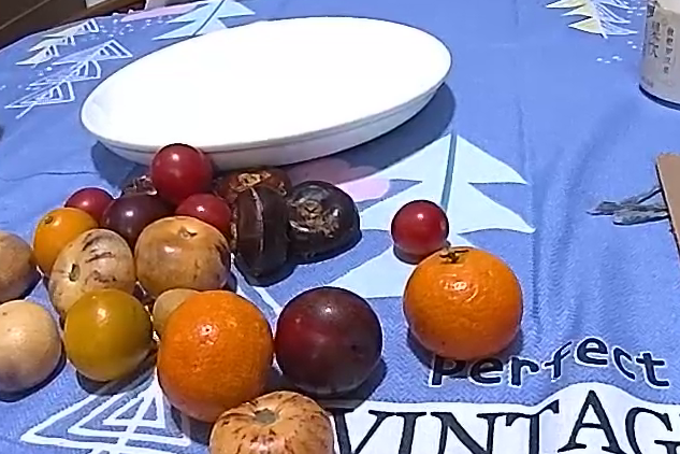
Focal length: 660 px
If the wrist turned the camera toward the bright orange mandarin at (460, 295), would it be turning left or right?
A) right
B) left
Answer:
A
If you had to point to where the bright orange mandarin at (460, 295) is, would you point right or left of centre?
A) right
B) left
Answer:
A
